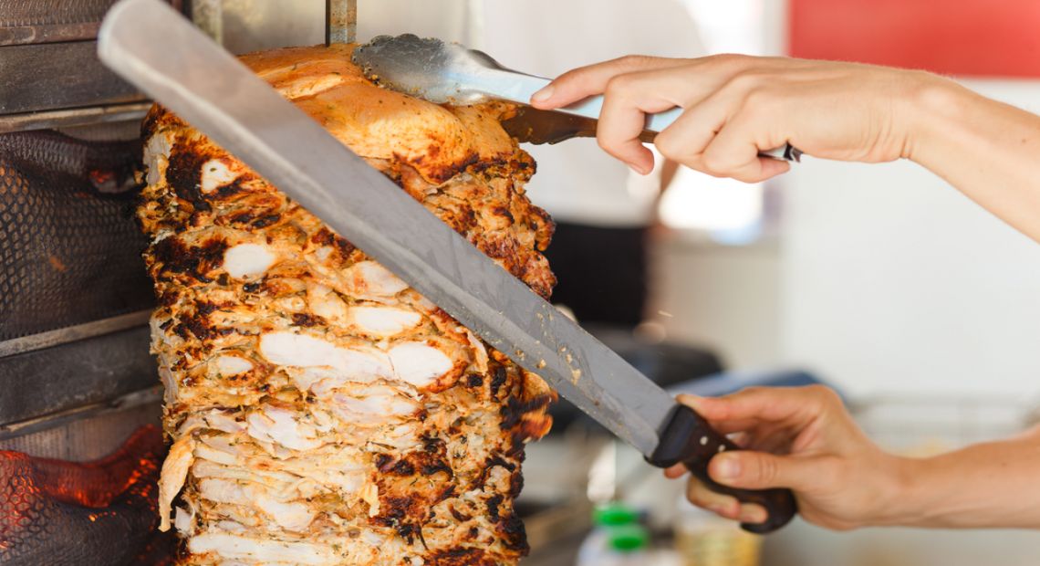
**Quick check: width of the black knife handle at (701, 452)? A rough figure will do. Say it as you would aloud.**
Three centimetres

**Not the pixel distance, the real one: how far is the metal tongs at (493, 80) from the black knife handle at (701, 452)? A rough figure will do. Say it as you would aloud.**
Thirty centimetres

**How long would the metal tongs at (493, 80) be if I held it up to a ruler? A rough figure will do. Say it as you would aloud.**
Twenty-four centimetres

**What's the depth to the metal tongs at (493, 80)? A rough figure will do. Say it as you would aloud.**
Eighty-four centimetres

